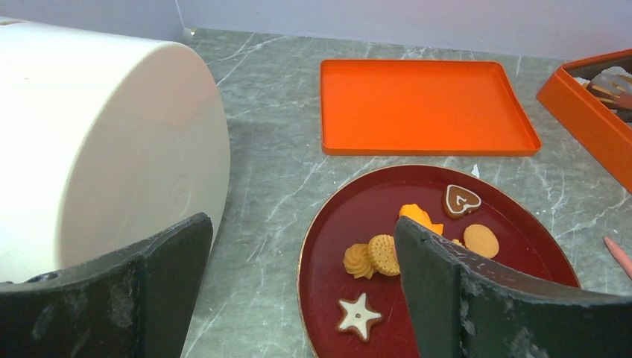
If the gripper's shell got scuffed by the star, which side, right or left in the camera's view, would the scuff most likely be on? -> right
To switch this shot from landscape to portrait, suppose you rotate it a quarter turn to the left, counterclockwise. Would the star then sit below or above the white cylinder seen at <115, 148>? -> above
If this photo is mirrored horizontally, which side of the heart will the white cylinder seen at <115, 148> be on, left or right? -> right
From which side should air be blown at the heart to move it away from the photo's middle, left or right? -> left
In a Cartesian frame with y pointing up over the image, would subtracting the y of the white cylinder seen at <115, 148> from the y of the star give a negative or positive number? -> negative
